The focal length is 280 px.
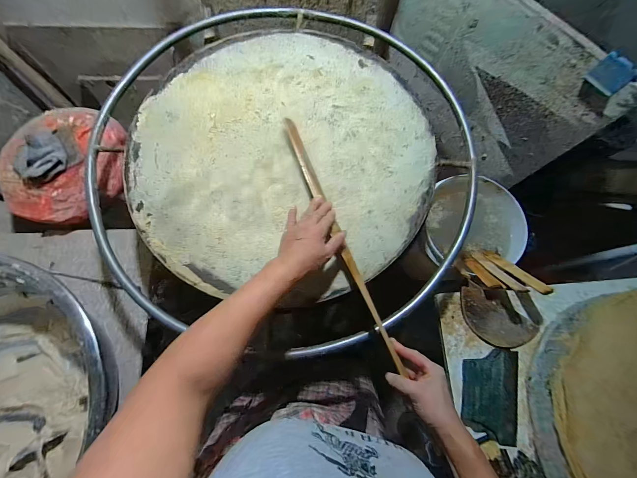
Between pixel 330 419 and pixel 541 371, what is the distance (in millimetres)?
536

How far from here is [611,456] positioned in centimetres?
60.6

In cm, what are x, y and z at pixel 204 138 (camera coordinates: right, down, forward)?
(-23.9, -21.2, 59.1)

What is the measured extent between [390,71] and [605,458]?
38.54 inches

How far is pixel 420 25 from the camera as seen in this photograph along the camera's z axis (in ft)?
2.58

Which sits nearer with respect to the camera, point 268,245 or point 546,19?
point 268,245

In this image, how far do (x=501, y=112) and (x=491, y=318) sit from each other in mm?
558

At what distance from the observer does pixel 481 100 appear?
2.601 feet

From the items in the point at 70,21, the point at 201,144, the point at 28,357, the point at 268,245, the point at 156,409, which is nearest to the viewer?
the point at 156,409

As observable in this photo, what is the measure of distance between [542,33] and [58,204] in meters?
1.19

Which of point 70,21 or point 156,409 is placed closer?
point 156,409

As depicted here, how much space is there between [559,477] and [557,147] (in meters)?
0.76

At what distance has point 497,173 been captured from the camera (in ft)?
2.87

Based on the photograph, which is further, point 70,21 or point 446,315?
point 70,21

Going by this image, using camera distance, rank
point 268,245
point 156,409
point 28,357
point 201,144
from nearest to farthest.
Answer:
point 156,409 → point 268,245 → point 201,144 → point 28,357

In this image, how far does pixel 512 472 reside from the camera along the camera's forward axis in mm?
598

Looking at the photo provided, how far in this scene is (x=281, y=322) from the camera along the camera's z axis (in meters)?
0.90

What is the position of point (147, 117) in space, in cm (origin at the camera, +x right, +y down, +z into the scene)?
(-36.8, -26.0, 60.3)

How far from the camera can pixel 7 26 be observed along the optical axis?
32.23 inches

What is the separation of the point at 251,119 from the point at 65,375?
0.73 meters

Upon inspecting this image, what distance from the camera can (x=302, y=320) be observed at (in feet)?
2.95

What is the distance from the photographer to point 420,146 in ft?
1.95

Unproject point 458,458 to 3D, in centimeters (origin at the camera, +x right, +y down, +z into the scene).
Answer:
(18.8, 29.4, 37.7)
